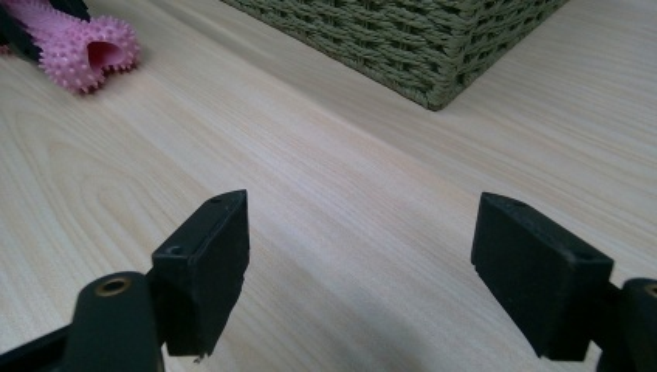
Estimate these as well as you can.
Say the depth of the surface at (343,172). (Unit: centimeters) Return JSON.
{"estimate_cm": 17.7}
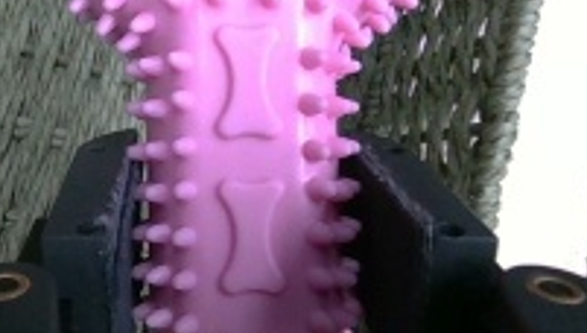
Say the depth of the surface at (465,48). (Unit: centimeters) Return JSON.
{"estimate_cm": 16.0}
